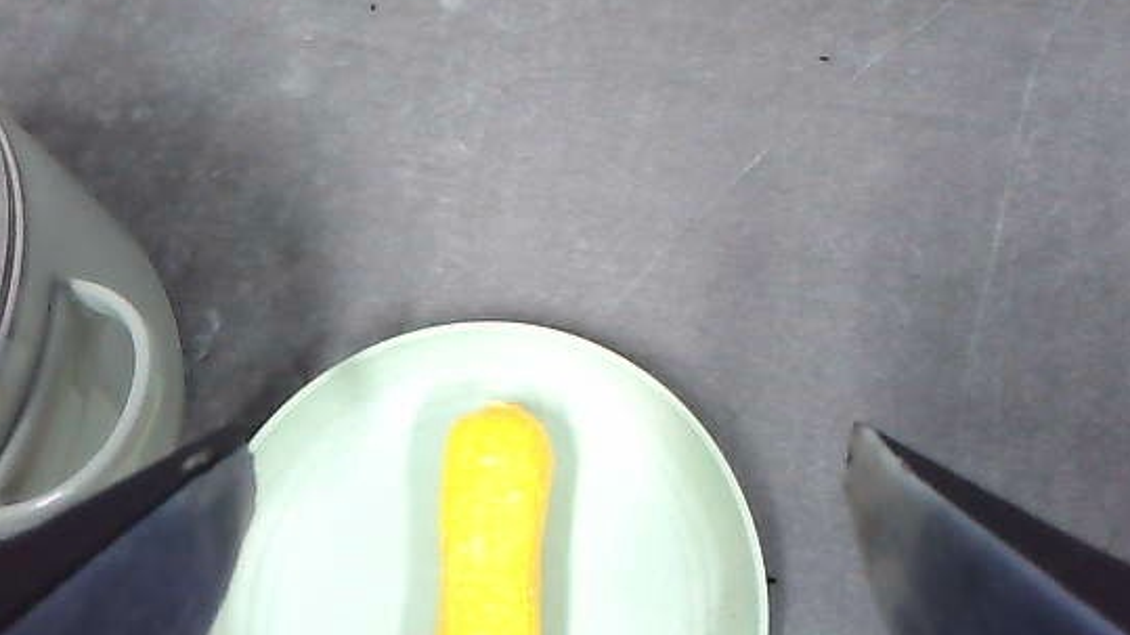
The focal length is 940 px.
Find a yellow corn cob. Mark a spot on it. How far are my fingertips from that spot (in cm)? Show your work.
Where the fingertips would meet: pixel (550, 447), depth ≈ 13.4 cm
Yellow corn cob: pixel (500, 455), depth ≈ 32.8 cm
Forward = object depth − fingertip depth = 32.8 − 13.4 = 19.4 cm
Right of the fingertips ≈ -1.8 cm
Down from the fingertips ≈ 4.0 cm
Total distance = √(forward² + right² + down²) = √(19.4² + (-1.8)² + 4.0²) = 19.9 cm
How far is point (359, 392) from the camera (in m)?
0.366
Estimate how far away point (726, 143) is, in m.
0.431
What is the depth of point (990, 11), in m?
0.458
